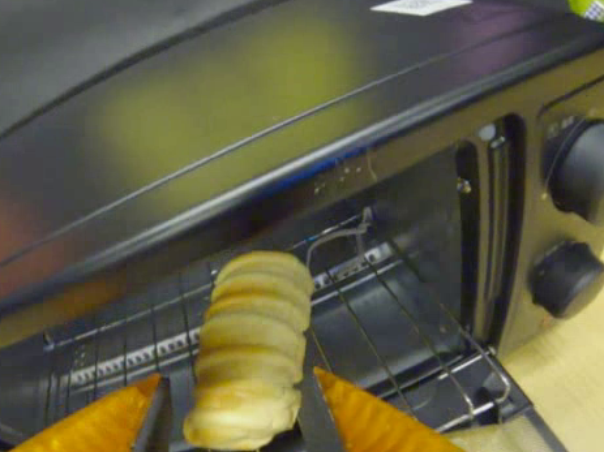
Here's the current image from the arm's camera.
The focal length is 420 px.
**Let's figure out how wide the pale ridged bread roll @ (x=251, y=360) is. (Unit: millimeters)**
About 42mm across.

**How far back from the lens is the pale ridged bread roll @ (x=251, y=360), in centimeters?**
Around 14.6cm.

